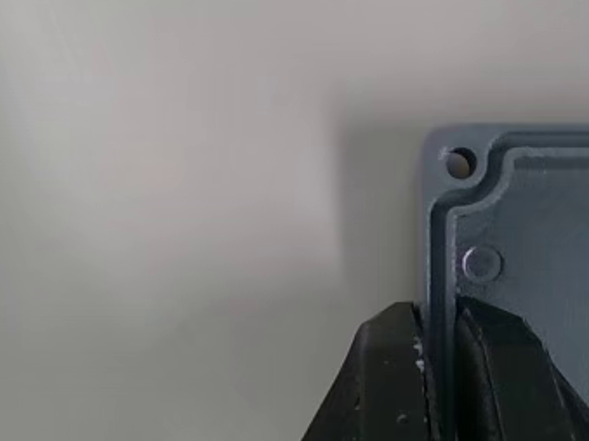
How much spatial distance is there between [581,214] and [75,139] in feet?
0.240

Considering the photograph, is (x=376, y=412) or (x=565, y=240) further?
(x=565, y=240)

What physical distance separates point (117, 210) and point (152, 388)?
0.026 metres

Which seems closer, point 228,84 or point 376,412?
point 376,412

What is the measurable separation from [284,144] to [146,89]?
0.021 meters

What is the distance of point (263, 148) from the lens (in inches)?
4.04

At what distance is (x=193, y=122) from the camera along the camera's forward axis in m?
0.103

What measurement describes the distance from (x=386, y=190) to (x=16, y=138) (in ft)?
0.177

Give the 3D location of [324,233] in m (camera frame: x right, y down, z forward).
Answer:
(0.004, 0.002, 0.102)

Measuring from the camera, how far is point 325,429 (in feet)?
0.224

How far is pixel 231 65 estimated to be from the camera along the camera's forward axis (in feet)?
0.338

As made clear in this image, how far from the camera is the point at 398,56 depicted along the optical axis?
0.101 meters

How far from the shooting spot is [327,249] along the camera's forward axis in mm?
102

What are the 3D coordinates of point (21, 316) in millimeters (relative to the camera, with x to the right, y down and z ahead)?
(-39, 14, 103)

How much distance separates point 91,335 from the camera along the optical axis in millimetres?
103

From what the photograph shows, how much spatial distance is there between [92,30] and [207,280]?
0.040 metres

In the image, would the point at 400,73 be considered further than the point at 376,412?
Yes

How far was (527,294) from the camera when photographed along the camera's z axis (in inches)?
3.68

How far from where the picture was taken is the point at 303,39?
102mm

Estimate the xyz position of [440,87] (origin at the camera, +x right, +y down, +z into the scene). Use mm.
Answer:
(22, -20, 101)
